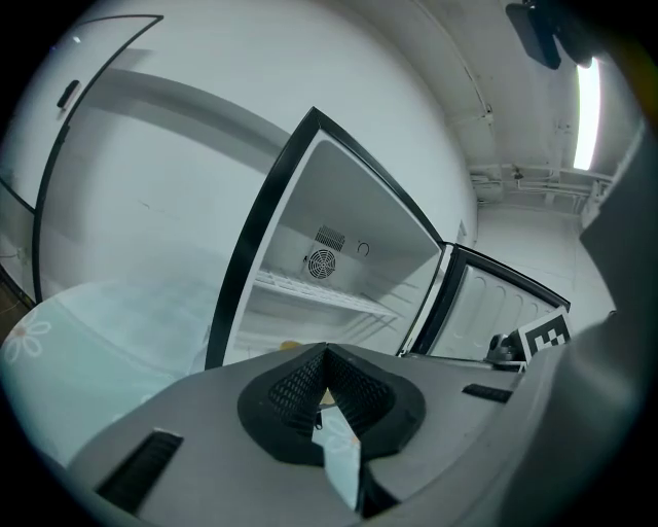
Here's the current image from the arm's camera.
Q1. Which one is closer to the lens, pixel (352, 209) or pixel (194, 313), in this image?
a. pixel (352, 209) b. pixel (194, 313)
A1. a. pixel (352, 209)

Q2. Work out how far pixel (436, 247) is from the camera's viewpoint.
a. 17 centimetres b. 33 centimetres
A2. b. 33 centimetres

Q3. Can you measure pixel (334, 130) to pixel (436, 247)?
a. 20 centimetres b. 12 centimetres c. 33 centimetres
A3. c. 33 centimetres

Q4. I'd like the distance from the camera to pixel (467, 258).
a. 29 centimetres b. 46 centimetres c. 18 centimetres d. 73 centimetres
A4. a. 29 centimetres

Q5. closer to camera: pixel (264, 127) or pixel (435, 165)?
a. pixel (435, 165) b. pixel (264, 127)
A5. b. pixel (264, 127)

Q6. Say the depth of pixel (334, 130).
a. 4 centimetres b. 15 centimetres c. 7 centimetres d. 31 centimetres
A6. b. 15 centimetres

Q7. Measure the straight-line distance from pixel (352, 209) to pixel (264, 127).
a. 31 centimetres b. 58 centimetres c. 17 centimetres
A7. b. 58 centimetres

